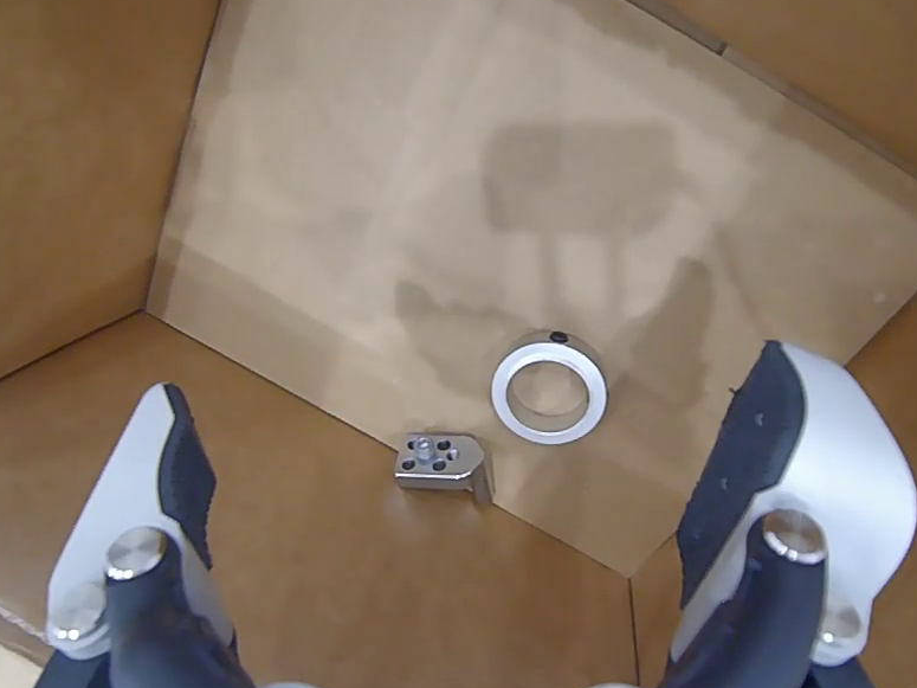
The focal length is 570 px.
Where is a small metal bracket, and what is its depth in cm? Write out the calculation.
Pixel: (431, 460)
Endpoints: (398, 453), (488, 472)
Apparent size = √((488 − 398)² + (472 − 453)²) = 92 px
Actual size ≈ 4.4 cm
Depth = focal length × actual size / apparent size = 570 × 4.4 / 92 = 27.3 cm
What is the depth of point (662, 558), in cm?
27.8
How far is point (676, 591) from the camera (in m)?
0.253
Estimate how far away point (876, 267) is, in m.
0.210
